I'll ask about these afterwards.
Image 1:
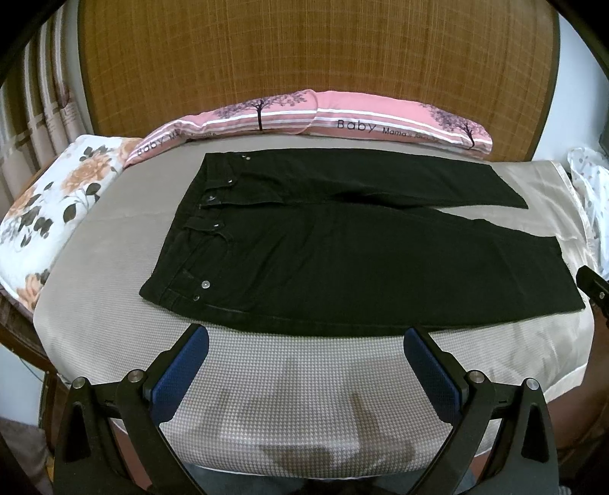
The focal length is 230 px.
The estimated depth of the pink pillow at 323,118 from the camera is 49.1 centimetres.
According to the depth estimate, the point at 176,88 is 56.3 centimetres from the camera.
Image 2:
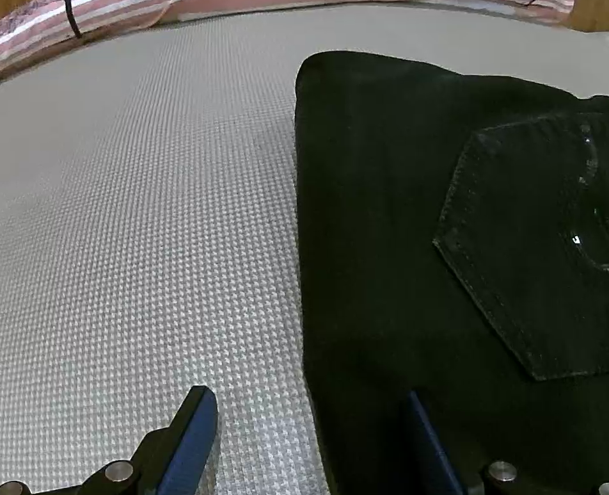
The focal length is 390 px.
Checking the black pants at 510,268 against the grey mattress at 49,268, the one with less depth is the black pants.
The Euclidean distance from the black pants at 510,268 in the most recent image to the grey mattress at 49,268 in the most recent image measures 21.4 centimetres.
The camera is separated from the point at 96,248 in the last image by 18.1 centimetres.
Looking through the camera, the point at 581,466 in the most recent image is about 9.5 centimetres away.
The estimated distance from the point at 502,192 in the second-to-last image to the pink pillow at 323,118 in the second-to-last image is 49.4 centimetres.
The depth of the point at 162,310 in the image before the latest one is 24.2 centimetres.
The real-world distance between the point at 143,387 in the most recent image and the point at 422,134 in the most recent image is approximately 15.6 centimetres.
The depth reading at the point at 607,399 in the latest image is 10.7 centimetres.
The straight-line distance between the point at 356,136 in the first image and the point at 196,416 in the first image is 62.0 centimetres.
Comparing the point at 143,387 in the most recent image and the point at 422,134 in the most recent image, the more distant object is the point at 422,134 in the most recent image.
